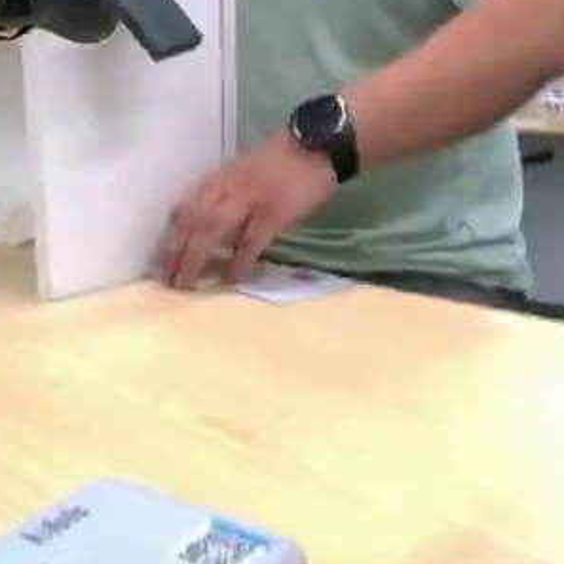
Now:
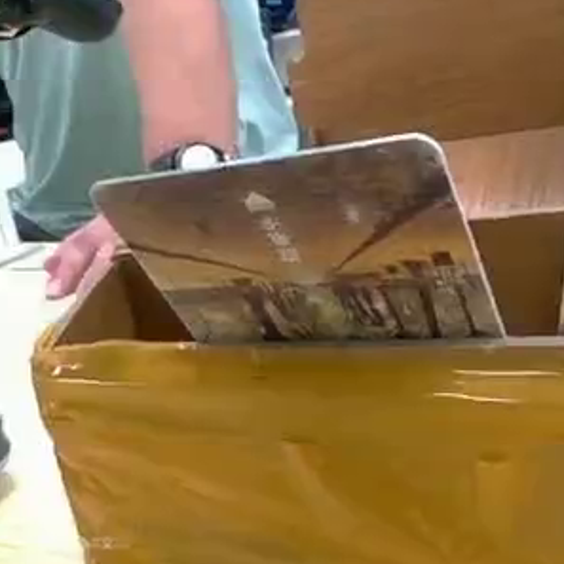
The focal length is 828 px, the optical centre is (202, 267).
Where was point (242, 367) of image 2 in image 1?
out of view
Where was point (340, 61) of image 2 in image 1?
out of view
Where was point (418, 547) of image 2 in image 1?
out of view
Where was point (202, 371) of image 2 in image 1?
out of view
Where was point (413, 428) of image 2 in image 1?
out of view
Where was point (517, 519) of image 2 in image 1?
out of view
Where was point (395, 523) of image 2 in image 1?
out of view
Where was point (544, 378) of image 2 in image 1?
out of view
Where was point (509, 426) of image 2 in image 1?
out of view
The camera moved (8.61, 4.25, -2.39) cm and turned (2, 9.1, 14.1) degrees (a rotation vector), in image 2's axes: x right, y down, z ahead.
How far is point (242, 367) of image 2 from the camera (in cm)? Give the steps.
In image 1: out of view, so can't triangulate
Depth ≈ 14.1 cm
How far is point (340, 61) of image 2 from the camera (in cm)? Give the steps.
In image 1: out of view, so can't triangulate
Depth ≈ 27.5 cm
